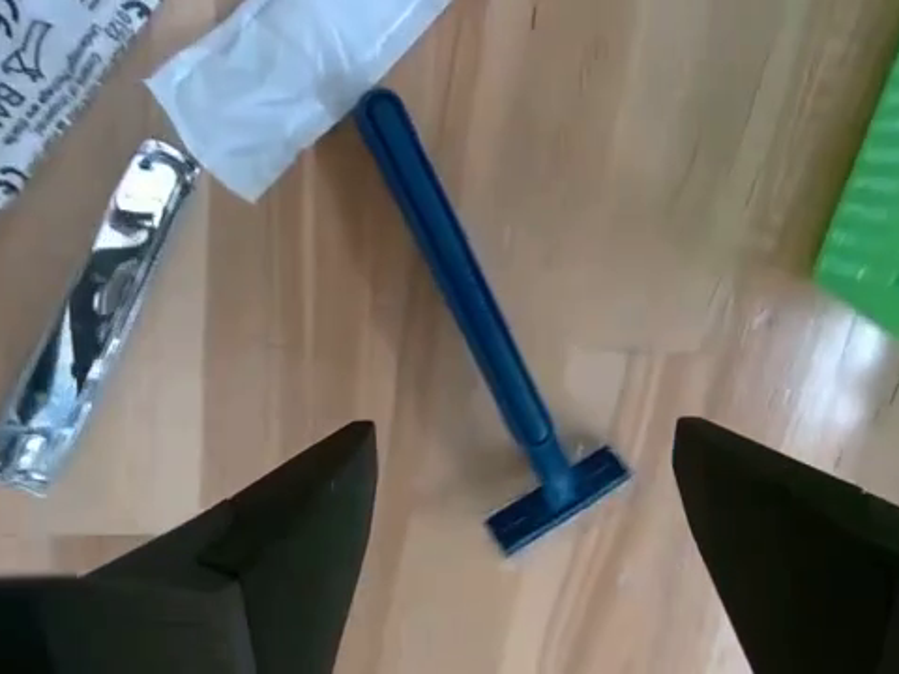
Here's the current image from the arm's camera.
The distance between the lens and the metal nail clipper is 12.5 cm.
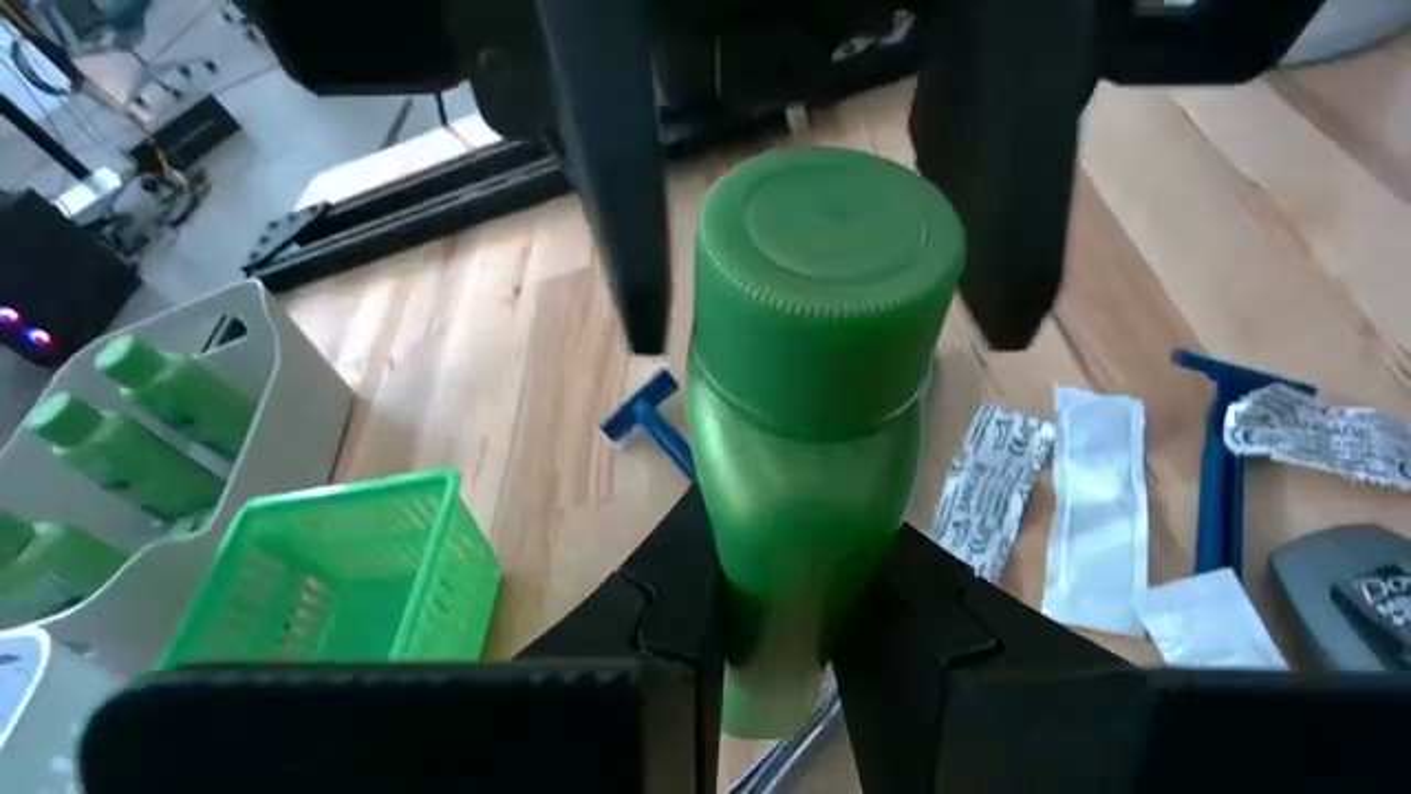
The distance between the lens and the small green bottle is 6.2 cm.
